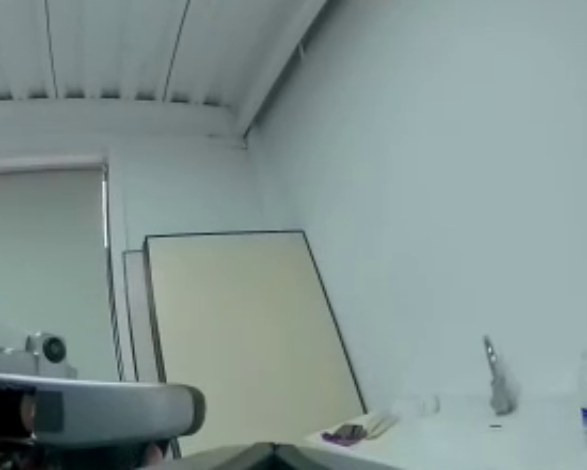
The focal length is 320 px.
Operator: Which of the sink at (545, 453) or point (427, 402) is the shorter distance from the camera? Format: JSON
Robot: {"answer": "sink at (545, 453)"}
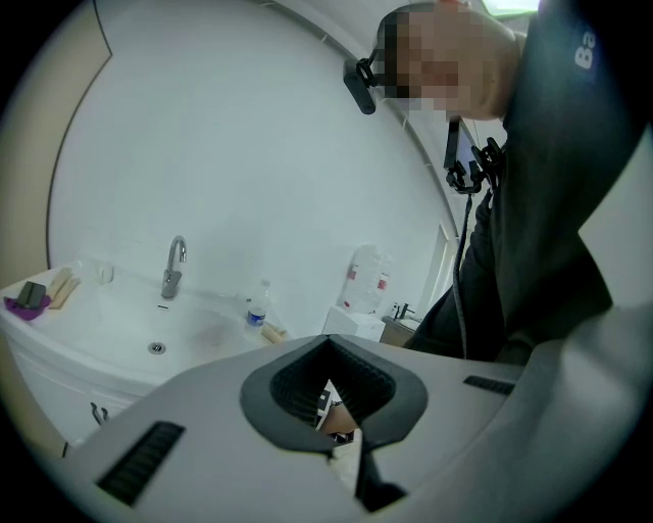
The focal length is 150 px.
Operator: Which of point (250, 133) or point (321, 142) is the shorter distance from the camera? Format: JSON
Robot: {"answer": "point (250, 133)"}
